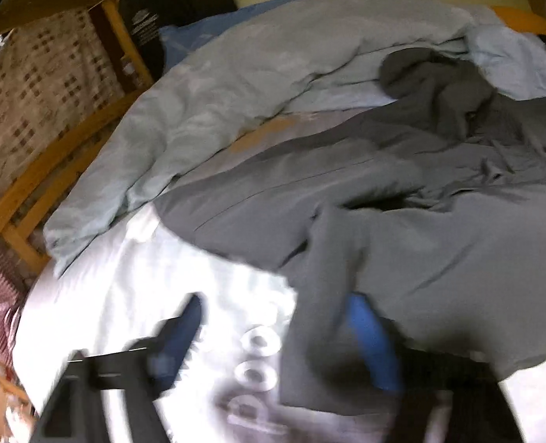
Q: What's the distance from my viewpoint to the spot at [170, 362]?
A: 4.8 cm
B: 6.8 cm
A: B
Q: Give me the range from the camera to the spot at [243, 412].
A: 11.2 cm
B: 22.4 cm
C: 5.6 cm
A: A
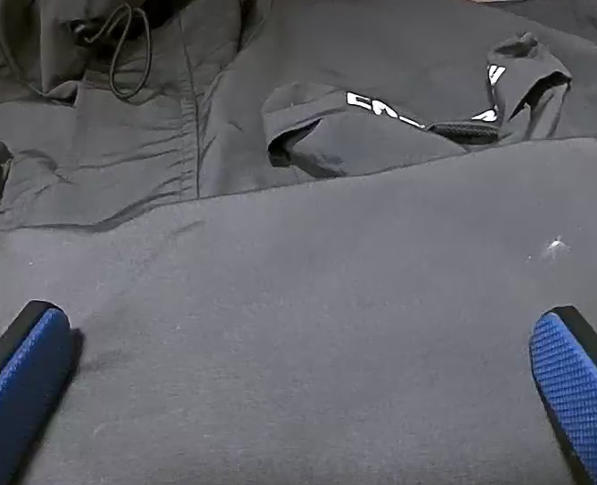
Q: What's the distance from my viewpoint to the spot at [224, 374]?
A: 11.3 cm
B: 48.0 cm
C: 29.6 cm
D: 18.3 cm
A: A
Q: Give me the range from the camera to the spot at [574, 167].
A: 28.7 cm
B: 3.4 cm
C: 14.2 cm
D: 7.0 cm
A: C
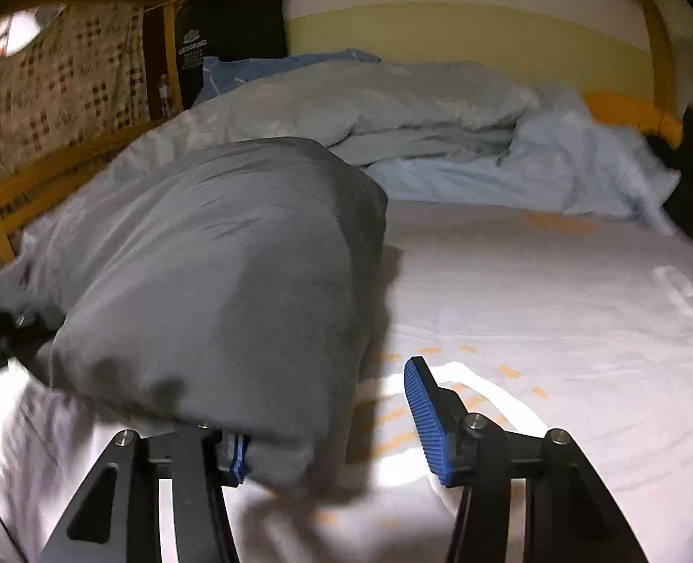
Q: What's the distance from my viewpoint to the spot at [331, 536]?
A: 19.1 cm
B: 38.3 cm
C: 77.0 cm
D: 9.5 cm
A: D
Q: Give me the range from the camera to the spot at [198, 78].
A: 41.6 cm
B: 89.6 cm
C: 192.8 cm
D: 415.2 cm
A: B
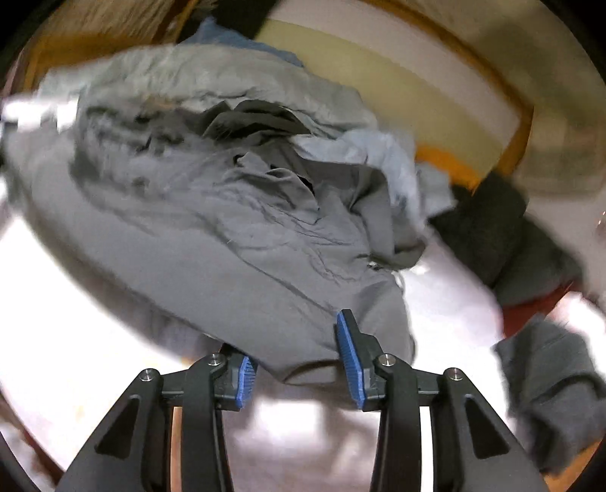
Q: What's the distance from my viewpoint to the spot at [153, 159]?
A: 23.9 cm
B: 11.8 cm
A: A
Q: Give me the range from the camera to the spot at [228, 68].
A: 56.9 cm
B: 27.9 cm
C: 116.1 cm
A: A
